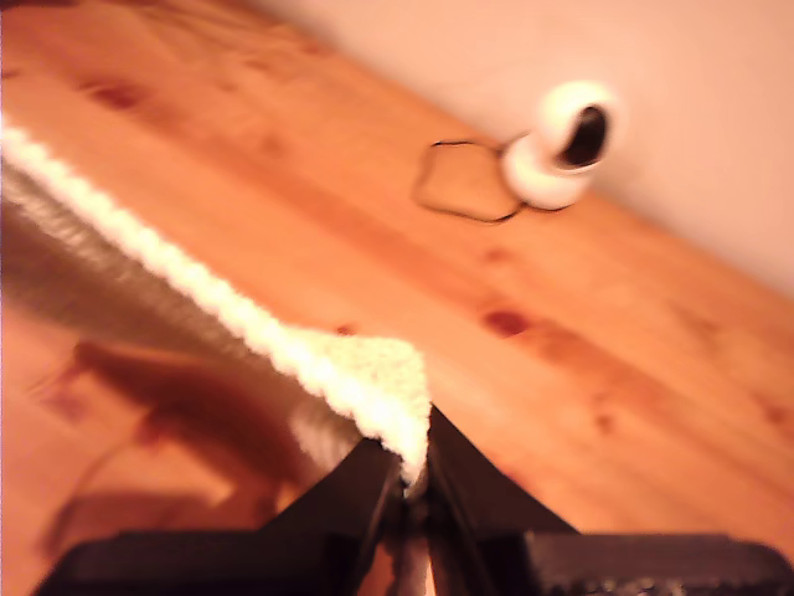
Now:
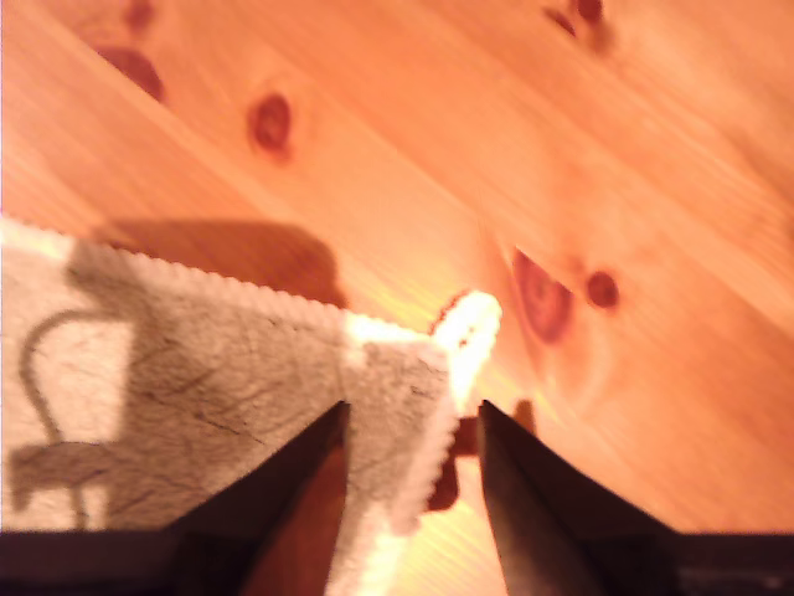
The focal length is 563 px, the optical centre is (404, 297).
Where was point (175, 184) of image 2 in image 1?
[75, 476]
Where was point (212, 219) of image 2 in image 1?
[98, 494]
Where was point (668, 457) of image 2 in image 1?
out of view
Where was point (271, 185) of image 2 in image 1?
[137, 467]
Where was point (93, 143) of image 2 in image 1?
[23, 457]
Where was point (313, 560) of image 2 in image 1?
on the gripper
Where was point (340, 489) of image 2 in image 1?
on the gripper
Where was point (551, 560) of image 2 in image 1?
on the gripper
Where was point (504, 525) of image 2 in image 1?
on the gripper
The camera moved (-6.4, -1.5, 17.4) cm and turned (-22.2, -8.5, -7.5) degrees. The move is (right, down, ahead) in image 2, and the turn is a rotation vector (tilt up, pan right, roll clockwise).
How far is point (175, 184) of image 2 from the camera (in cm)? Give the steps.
In image 1: (75, 476)
Lens distortion: small
Corrected for the turn = (75, 476) rotated by (22.2, 8.5, 7.5) degrees = (182, 213)
Disparity in y = 213 - 184 = 29 px
Pixels from centre = 213 - 297 = -84 px
Depth = (focal length * move down - pixels from centre * move ahead) / disparity = (563 * (-1.5) - (-84) * 17.4) / 29 = (-844.5 - (-1461.6)) / 29 = 617.1 / 29 = 21.3 cm
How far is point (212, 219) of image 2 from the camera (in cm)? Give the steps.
In image 1: (98, 494)
Lens distortion: small
Corrected for the turn = (98, 494) rotated by (22.2, 8.5, 7.5) degrees = (203, 232)
Disparity in y = 232 - 219 = 13 px
Pixels from centre = 232 - 297 = -65 px
Depth = (focal length * move down - pixels from centre * move ahead) / disparity = (563 * (-1.5) - (-65) * 17.4) / 13 = (-844.5 - (-1131)) / 13 = 286.5 / 13 = 22.0 cm
